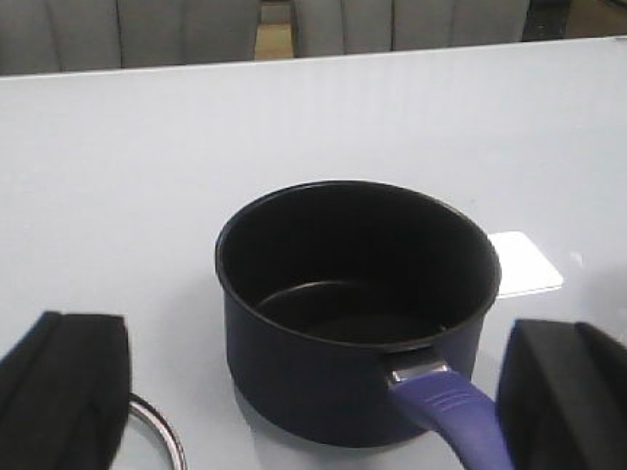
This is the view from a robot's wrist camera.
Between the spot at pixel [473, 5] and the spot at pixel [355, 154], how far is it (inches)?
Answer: 31.9 inches
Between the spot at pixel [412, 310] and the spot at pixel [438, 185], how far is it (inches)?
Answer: 8.1 inches
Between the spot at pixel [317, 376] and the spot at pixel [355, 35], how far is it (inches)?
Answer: 44.4 inches
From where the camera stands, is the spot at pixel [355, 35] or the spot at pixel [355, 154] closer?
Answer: The spot at pixel [355, 154]
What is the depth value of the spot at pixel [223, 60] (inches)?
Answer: 52.1 inches
